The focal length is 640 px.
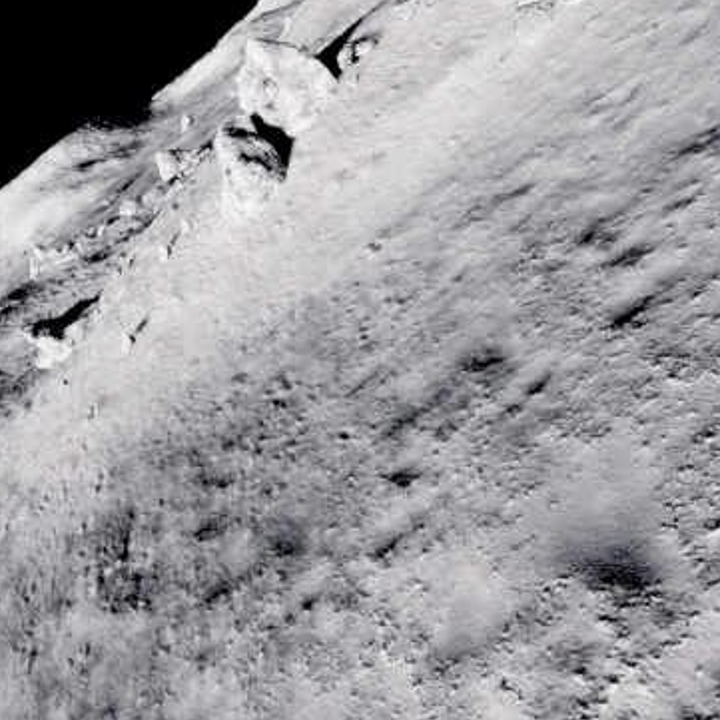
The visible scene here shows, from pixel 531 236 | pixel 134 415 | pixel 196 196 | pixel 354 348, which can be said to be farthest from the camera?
pixel 196 196

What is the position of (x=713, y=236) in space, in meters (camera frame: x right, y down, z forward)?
(3.97, -1.40, 6.71)

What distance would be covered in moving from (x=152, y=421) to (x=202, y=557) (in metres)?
7.83

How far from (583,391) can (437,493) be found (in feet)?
7.51

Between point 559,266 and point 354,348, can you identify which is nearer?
point 559,266

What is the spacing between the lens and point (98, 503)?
18157mm

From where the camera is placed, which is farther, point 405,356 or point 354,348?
point 354,348

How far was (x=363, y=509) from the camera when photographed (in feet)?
30.4

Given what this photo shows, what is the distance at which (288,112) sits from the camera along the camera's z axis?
22.6 m

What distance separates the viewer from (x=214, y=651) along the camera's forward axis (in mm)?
9995

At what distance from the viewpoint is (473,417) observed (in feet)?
27.6

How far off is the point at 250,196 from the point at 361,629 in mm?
17055

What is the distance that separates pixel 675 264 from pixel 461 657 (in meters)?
4.75

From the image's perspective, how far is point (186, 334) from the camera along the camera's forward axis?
2160 cm

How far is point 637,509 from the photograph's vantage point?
538cm

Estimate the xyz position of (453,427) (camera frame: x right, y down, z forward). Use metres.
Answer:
(1.30, 0.89, 8.65)

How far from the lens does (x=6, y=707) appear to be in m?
14.3

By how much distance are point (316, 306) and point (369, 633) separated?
390 inches

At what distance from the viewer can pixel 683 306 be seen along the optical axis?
6.43 metres

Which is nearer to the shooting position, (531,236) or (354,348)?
(531,236)

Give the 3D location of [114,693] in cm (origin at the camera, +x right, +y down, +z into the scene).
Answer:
(-394, 539, 1144)

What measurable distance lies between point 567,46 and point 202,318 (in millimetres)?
13879

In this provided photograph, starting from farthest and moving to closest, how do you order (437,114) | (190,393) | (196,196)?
(196,196)
(190,393)
(437,114)
